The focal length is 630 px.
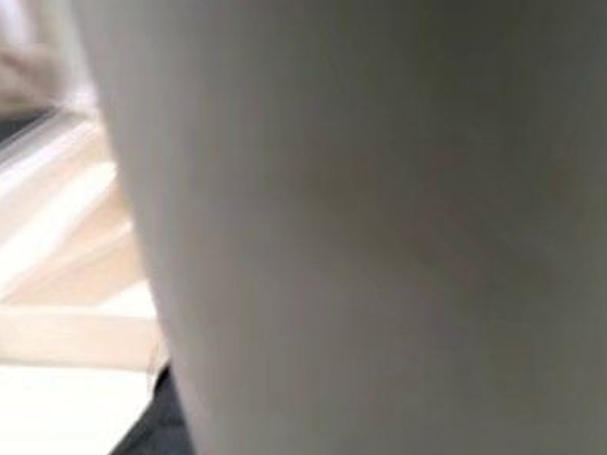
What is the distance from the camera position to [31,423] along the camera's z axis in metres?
0.268

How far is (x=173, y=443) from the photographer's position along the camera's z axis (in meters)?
0.067

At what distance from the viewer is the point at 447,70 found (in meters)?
0.046

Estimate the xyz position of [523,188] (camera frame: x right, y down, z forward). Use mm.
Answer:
(17, -3, 47)

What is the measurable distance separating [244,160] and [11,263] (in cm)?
35.1

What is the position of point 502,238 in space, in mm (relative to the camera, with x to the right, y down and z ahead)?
(15, 1, 48)

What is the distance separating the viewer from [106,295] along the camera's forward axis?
338 millimetres

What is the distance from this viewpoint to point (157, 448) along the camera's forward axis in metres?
0.067

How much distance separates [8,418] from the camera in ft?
0.898

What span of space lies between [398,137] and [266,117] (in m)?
0.010

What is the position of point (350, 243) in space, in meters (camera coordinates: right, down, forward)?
(0.004, 0.001, 0.049)

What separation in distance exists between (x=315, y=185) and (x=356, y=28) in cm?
1.2

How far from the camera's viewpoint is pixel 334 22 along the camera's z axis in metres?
0.046

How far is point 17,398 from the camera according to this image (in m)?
0.285

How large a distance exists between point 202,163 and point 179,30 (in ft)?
0.033

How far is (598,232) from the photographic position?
1.93 inches

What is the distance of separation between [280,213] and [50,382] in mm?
280

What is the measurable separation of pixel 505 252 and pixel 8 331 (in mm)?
327
